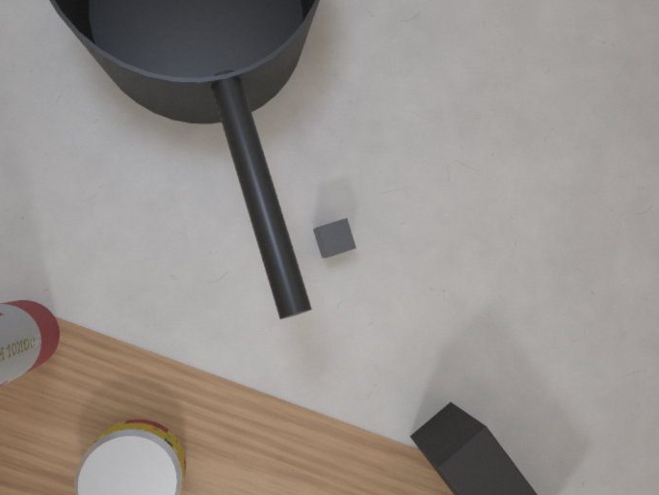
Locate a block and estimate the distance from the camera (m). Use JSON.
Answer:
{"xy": [334, 238], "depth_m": 0.437}

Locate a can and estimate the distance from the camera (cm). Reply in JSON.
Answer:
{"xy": [130, 477], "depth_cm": 39.5}

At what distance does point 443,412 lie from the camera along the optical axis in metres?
0.470

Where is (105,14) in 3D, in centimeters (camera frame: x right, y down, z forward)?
(-19.6, -20.3, 43.1)

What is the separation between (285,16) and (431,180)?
203mm

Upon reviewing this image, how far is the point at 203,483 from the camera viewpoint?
43.8 centimetres

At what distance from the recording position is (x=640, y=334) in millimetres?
518

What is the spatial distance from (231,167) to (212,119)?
45 millimetres

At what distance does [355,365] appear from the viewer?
1.528 ft

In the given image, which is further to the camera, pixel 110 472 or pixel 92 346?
pixel 92 346

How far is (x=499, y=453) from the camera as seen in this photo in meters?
0.409

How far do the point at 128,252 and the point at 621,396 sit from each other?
0.501m

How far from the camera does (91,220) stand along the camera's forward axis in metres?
0.428

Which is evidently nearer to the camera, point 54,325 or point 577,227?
point 54,325

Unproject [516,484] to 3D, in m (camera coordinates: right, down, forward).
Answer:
(0.153, 0.194, 0.411)

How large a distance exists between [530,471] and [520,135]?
330 mm

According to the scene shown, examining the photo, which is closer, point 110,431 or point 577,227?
point 110,431

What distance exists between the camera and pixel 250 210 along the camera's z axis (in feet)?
1.073

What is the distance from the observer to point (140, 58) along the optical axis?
0.435 metres
